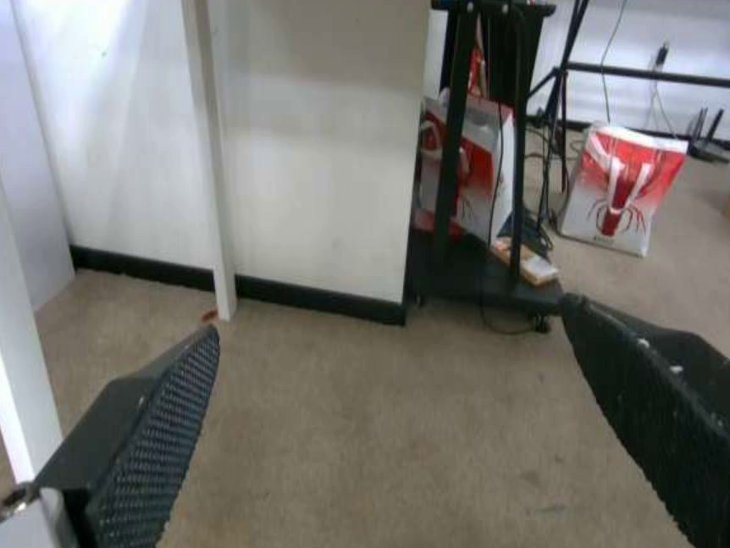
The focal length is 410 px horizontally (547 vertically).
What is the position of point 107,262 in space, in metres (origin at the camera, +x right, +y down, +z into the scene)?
(-0.689, -0.023, 1.079)

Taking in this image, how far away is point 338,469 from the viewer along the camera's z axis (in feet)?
2.35

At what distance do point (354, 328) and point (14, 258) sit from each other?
685 millimetres

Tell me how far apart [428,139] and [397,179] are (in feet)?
0.67

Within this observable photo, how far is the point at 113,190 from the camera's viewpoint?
1006mm

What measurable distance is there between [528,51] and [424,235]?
1.469 ft

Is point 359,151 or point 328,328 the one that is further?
point 328,328

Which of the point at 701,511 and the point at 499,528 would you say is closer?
the point at 701,511

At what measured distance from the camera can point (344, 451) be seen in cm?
74.5

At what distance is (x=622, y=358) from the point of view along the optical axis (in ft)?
0.30

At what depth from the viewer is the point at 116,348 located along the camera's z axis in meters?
0.89

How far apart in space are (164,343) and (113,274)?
1.005ft

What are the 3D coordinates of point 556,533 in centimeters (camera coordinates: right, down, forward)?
(31.2, 31.6, 66.5)

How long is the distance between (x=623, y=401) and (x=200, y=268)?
1.08 metres

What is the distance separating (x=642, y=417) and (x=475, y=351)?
0.94 m

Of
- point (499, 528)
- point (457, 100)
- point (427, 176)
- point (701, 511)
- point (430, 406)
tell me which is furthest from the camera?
point (427, 176)

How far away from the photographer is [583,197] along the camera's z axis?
4.753ft

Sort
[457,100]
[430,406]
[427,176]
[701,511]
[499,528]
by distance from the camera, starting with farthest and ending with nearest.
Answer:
[427,176] > [457,100] > [430,406] > [499,528] > [701,511]

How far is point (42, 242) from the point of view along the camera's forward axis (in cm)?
96.6

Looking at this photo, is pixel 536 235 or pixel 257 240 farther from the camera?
pixel 536 235

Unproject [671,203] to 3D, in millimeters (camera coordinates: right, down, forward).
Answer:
(1386, -238, 1896)

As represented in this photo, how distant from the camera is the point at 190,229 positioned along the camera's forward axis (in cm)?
102.4

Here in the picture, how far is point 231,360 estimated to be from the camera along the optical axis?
891mm
